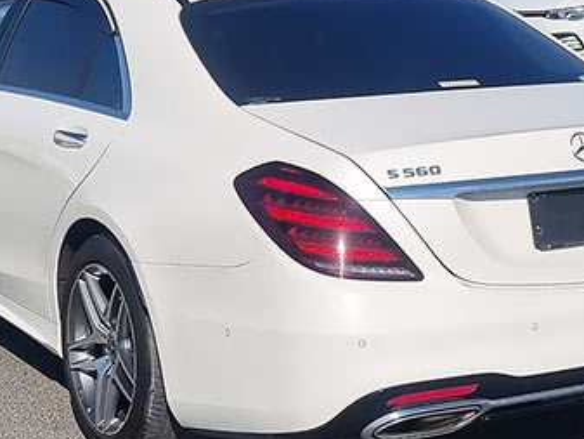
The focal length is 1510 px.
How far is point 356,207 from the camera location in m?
4.15

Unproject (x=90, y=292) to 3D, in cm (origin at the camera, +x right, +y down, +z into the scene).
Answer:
(-67, 24, 499)

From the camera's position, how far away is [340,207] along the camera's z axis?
416 centimetres

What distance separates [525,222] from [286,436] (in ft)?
3.00

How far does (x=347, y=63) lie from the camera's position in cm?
501

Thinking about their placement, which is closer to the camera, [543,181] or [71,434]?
[543,181]

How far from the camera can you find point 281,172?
4.28m

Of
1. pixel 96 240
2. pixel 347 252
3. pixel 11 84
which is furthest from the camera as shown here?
pixel 11 84

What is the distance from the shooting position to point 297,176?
425 cm

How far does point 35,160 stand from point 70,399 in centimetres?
91

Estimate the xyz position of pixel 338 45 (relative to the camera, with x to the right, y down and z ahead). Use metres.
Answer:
(0.16, -0.59, 5.10)

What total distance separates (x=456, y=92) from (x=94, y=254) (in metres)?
1.28

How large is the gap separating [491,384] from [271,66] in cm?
133

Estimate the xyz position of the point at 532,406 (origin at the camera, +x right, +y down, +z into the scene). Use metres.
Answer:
(0.69, 0.54, 4.33)

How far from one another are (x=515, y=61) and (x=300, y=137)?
1.20 m

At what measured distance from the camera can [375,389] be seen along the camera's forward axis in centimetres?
412

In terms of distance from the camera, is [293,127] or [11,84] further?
[11,84]

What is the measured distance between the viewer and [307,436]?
423 centimetres

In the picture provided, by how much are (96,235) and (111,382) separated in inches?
19.4

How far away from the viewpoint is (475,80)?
5017mm

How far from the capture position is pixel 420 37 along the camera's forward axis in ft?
17.3

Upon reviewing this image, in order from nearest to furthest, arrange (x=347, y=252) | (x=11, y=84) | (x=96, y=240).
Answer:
1. (x=347, y=252)
2. (x=96, y=240)
3. (x=11, y=84)
